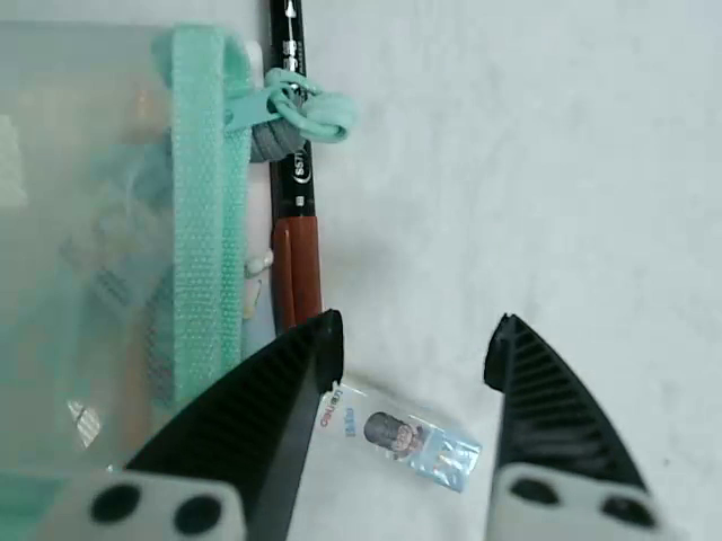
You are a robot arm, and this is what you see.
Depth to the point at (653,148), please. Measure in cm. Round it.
The camera is 17 centimeters from the point at (653,148).

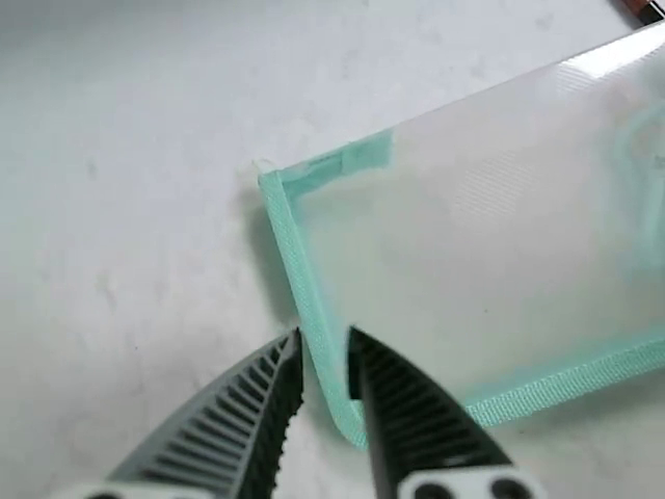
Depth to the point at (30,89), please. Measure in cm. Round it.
The camera is 26 centimeters from the point at (30,89).

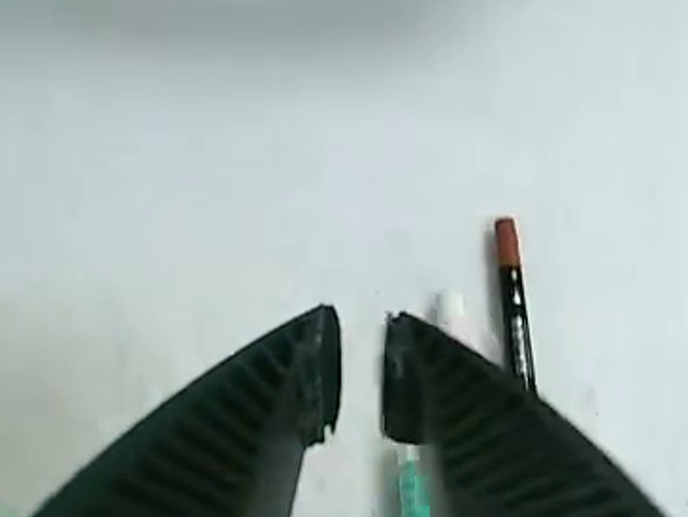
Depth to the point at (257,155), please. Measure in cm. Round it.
The camera is 38 centimeters from the point at (257,155).

